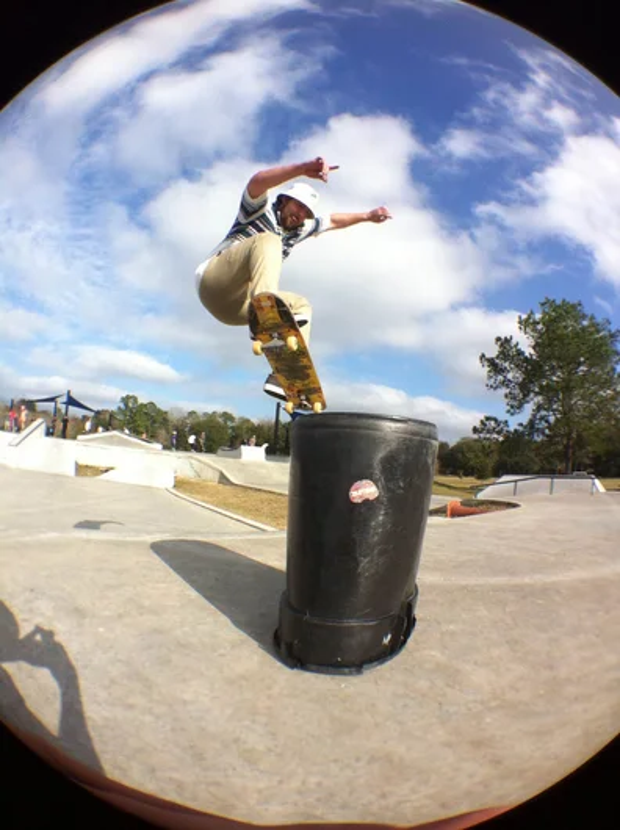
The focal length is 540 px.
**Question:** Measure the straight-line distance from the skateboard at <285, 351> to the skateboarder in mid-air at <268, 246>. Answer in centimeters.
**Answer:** 62.2 centimeters

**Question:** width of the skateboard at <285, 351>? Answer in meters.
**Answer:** 0.212 meters

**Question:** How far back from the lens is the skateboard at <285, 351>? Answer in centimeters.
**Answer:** 285.9 centimeters

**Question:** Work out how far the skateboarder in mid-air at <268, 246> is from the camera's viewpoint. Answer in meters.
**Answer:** 3.004 meters

